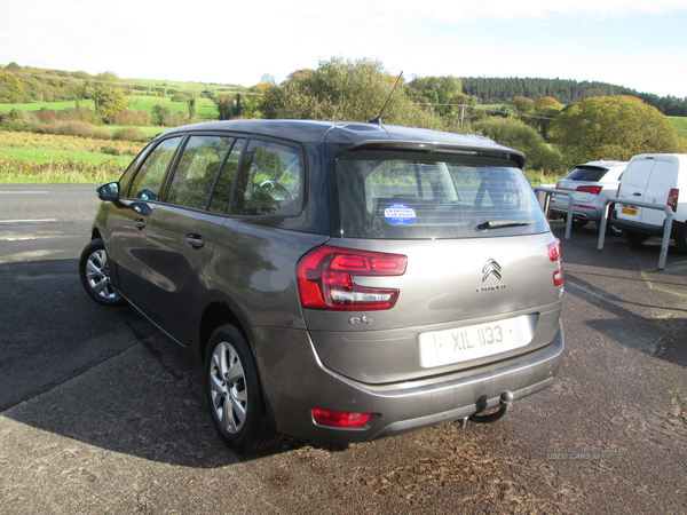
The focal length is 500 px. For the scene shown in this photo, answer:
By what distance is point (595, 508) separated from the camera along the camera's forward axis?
2.48 metres

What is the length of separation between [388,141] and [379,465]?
1.74 m

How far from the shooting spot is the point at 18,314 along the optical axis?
4.86 m

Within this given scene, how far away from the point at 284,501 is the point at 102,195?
3.23 meters

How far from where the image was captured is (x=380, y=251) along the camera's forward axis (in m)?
2.26

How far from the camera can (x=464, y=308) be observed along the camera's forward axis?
246 centimetres

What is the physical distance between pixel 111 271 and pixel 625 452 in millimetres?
4287

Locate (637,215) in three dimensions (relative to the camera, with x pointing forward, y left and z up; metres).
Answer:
(10.35, -6.04, 0.86)

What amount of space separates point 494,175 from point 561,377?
2.09 metres

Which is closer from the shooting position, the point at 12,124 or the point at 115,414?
the point at 115,414

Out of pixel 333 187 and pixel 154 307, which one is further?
pixel 154 307

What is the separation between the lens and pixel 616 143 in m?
44.8

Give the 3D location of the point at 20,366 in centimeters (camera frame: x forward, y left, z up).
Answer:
(374, 241, -81)

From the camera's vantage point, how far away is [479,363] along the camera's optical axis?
2.55m

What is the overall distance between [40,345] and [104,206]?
1.39m

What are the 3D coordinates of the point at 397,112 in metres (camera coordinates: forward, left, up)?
(31.20, -3.37, 8.98)

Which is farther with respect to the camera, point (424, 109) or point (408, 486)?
point (424, 109)

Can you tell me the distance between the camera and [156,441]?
9.48 feet

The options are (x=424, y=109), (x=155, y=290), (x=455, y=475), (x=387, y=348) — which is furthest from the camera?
(x=424, y=109)

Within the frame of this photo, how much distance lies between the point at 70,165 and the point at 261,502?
26.3m

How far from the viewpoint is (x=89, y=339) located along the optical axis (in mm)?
4336

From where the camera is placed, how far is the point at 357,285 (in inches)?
87.4

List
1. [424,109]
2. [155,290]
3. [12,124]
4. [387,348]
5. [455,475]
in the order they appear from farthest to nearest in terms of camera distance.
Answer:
[12,124] → [424,109] → [155,290] → [455,475] → [387,348]
